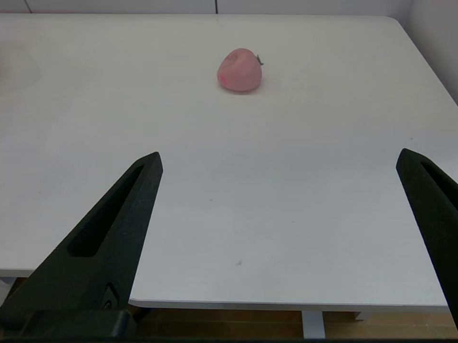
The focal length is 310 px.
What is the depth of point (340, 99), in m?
0.41
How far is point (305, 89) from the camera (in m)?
0.42
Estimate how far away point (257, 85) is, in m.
0.42
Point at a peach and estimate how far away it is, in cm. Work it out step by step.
Location: (239, 69)
Endpoints: (239, 48), (239, 92)
Apparent size = 92 − 48 = 44 px
True size ≈ 6.0 cm
Distance from the camera = focal length × true size ÷ apparent size = 310 × 6.0 ÷ 44 = 42.3 cm
